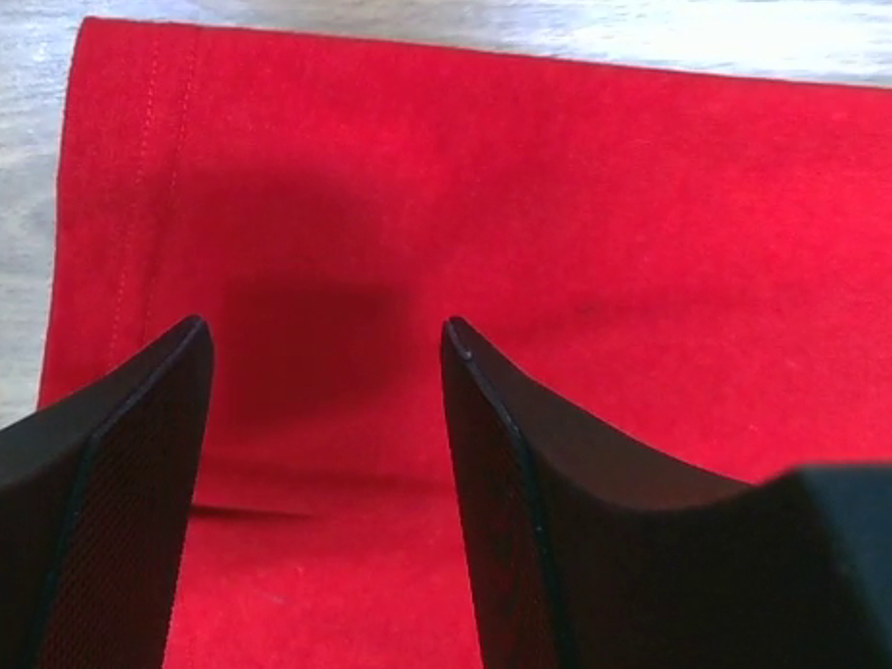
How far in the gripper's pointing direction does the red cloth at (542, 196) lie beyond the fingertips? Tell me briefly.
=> The approach depth from the fingertips to the red cloth at (542, 196) is about 2.9 centimetres.
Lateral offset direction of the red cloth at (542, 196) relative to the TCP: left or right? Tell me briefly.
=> Relative to my fingers, the red cloth at (542, 196) is on my right.
